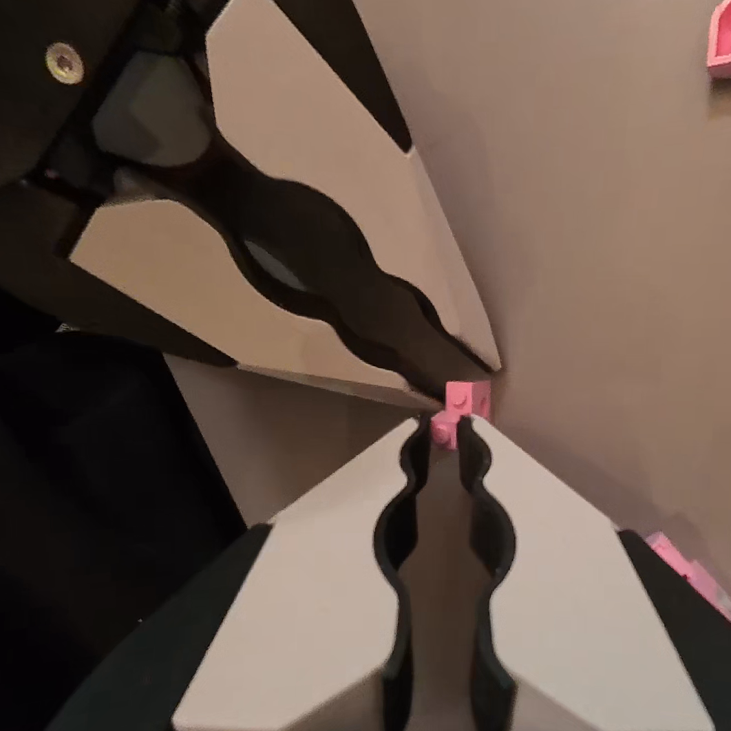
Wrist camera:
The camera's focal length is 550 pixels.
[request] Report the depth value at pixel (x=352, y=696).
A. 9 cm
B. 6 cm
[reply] B
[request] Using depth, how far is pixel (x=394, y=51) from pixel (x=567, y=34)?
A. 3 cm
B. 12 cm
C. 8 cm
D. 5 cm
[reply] D
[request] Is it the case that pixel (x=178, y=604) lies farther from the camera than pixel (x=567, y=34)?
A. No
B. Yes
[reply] A
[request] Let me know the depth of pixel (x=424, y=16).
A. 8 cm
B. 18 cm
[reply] B
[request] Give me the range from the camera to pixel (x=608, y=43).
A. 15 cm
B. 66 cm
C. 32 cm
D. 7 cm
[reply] A
